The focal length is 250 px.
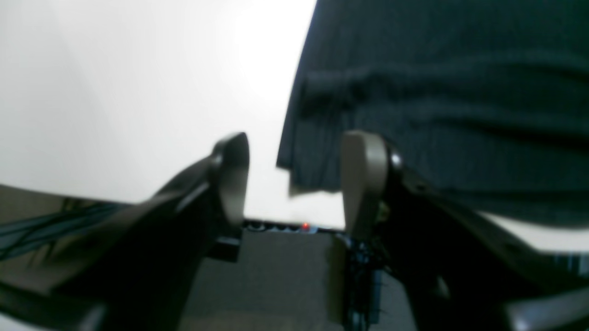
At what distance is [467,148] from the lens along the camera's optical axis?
174 millimetres

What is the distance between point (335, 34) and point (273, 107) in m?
0.067

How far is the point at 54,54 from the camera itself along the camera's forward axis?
0.169m

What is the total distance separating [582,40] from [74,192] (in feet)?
1.244

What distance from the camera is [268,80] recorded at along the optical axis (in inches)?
6.75

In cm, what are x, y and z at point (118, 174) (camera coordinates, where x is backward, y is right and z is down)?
(-16.8, -12.2, 0.4)

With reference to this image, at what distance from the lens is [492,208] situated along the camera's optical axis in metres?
0.175

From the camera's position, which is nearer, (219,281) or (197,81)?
(197,81)

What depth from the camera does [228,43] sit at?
171 millimetres

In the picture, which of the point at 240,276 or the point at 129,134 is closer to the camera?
the point at 129,134

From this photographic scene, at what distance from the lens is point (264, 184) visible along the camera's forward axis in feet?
0.557

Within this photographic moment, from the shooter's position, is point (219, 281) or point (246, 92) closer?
point (246, 92)

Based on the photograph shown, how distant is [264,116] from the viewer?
0.561 feet

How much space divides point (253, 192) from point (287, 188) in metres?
0.023

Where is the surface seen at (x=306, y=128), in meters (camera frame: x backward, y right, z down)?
(-0.171, 0.005, -0.027)

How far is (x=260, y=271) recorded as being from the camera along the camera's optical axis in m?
0.903

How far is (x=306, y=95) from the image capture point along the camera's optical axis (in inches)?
6.69

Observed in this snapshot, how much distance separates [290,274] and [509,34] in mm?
892

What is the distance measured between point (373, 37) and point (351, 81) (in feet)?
0.116

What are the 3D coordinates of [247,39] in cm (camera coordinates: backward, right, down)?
(-17.2, -3.5, -8.9)

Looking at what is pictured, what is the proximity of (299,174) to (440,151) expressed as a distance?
0.325 ft
